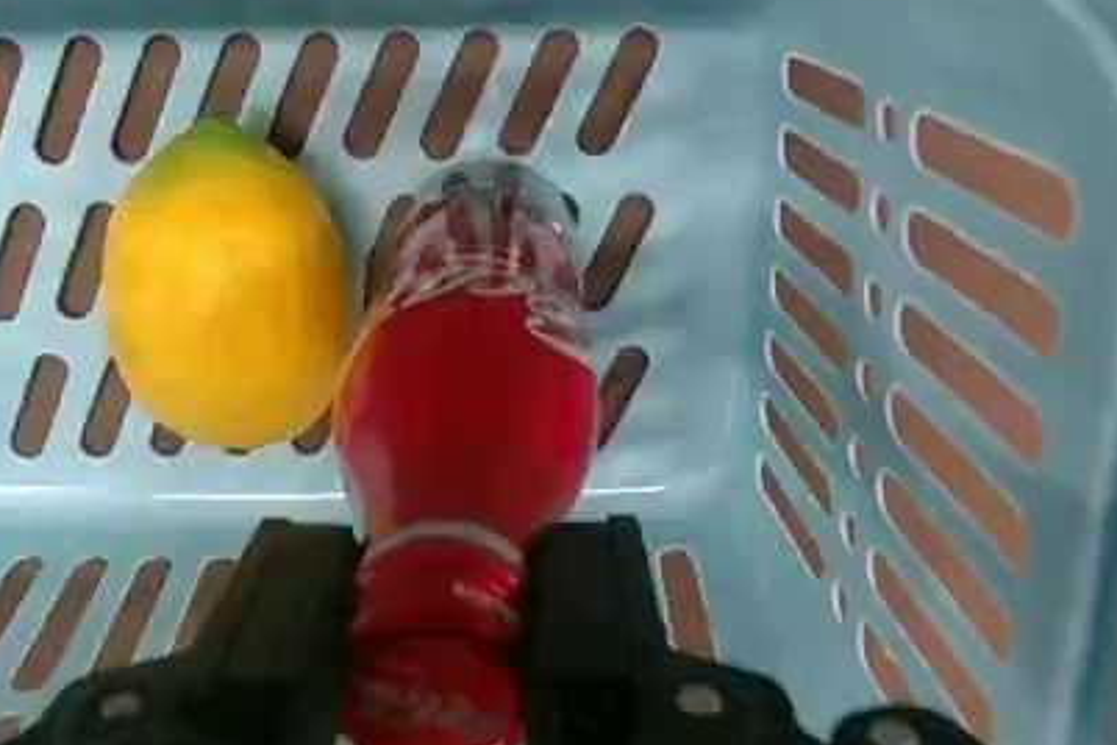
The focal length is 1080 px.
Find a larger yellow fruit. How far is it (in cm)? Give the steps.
Pixel: (220, 262)
Edge pixels: (226, 123), (226, 446)
Span in pixels = 446 - 123 = 323 px
Physical span ≈ 8.3 cm
Depth = focal length · physical span / span in pixels = 1080 · 8.3 / 323 = 27.8 cm
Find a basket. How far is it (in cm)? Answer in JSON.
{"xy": [943, 90], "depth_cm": 18.7}
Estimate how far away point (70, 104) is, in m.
0.298
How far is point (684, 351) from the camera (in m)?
0.320
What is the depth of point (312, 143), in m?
0.301
